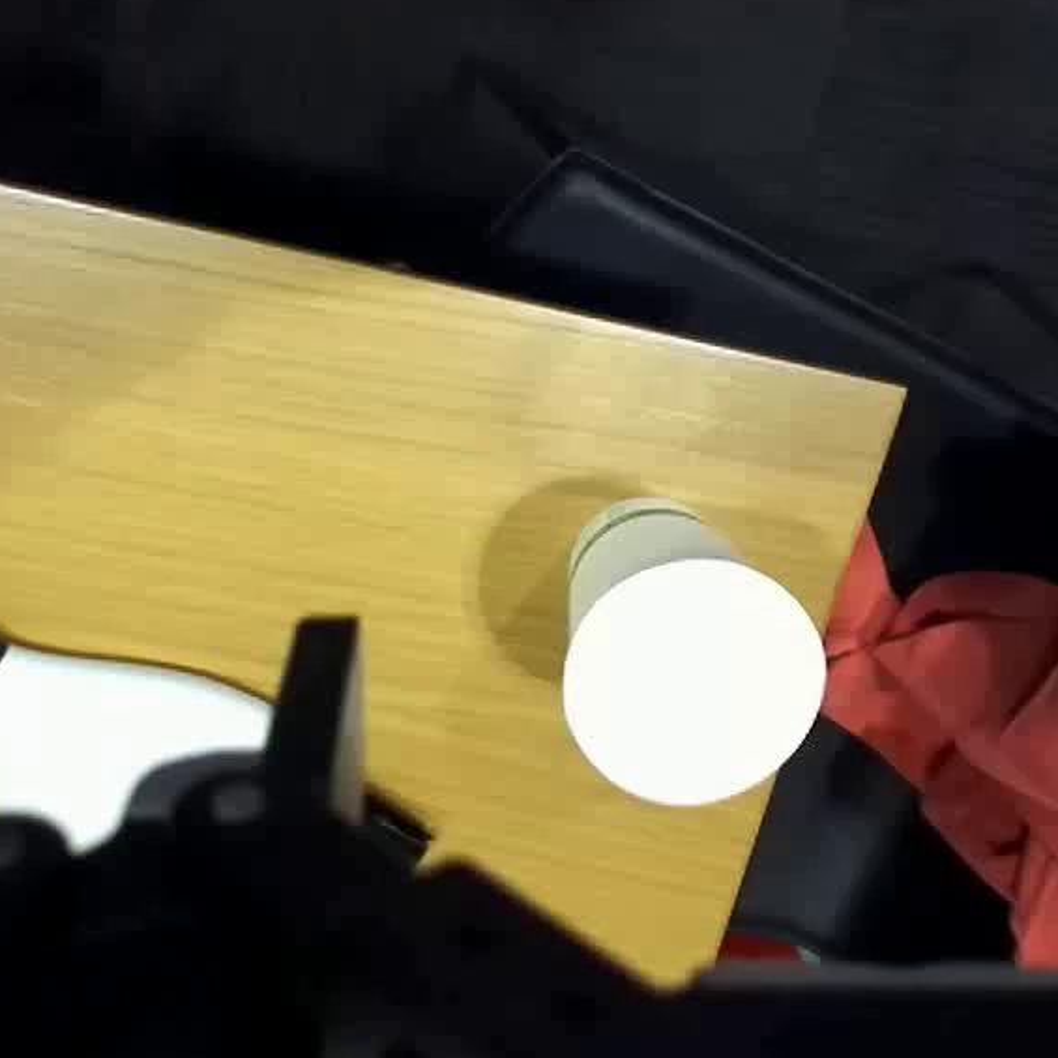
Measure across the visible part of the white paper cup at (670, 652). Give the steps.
Actual span: about 8.9 cm
Edges: (567, 646), (824, 662)
Span in pixels = sqrt((824 - 567)^2 + (662 - 646)^2) = 257 px
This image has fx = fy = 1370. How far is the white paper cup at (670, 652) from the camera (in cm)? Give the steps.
Depth = focal length * actual span / span in pixels = 1370 * 8.9 / 257 = 47.4 cm
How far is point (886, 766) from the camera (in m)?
0.919
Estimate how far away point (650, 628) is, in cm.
45.9
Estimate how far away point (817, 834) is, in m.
0.933
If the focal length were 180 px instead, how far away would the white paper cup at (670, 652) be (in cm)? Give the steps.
Depth = focal length * actual span / span in pixels = 180 * 8.9 / 257 = 6.2 cm
